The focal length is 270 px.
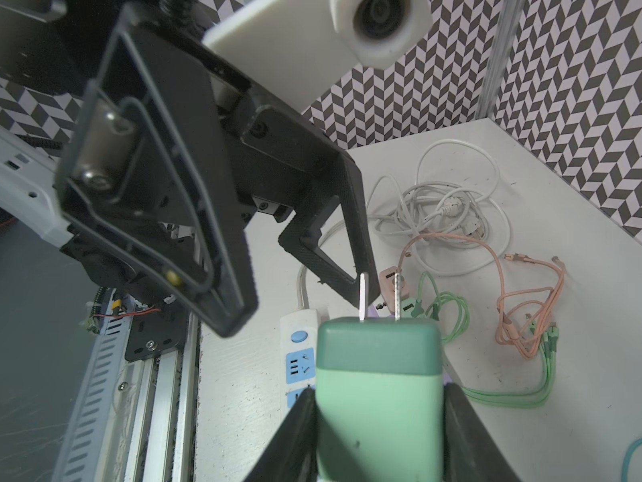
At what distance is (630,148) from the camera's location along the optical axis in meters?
0.371

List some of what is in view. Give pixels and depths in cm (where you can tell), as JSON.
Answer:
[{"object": "white cable", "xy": [437, 209]}, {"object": "plug", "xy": [378, 401], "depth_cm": 7.4}, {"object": "pink cable", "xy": [508, 333]}]

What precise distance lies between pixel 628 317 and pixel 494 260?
0.187 meters

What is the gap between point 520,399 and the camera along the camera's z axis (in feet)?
0.885

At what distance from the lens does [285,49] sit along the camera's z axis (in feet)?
0.367

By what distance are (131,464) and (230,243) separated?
37.9 centimetres

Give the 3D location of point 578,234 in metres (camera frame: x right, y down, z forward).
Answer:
(0.449, -0.013, 0.396)

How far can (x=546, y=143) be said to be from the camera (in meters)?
0.528

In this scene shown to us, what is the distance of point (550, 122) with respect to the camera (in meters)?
0.509

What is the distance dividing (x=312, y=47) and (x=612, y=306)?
0.488 m

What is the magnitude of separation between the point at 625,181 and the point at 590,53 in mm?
224

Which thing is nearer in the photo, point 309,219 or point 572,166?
point 309,219

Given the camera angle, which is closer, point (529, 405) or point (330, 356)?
point (330, 356)

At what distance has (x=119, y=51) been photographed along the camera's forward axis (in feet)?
0.269

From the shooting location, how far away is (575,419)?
244 millimetres

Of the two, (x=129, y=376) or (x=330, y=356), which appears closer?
(x=330, y=356)

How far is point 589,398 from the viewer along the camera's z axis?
0.252 m

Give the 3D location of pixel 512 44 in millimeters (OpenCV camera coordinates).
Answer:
(443, -429, 570)
